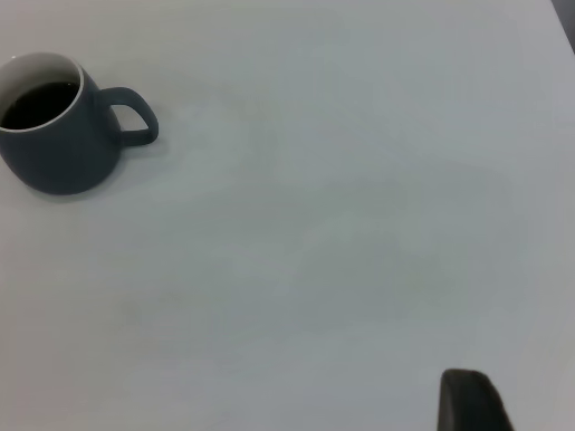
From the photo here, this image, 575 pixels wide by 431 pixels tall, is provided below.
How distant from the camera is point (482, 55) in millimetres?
611

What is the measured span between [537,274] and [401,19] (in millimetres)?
276

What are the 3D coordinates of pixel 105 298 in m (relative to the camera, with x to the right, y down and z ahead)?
(-0.138, 0.063, 0.517)

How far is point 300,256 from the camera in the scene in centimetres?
52.3

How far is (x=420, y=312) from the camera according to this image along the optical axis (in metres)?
0.49

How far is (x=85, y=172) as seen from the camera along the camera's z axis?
1.811ft

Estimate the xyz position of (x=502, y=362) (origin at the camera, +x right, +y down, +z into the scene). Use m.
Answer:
(0.150, 0.102, 0.471)

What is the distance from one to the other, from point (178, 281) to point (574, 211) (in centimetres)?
31.0

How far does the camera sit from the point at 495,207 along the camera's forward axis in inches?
20.99

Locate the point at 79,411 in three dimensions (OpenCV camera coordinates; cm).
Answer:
(-14.4, 13.7, 47.5)

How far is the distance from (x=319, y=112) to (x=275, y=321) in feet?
0.64

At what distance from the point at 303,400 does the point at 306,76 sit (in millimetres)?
292

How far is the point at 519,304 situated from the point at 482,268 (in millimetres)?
37

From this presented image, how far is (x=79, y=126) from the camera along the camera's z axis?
520 millimetres

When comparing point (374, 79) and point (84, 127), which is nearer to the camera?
point (84, 127)

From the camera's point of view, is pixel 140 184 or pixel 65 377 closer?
pixel 65 377

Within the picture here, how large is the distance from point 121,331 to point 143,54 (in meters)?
0.27

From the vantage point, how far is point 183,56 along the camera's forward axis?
2.085 feet

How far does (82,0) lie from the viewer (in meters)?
0.68

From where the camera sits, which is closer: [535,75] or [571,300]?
[571,300]

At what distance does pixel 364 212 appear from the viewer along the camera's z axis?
0.54m
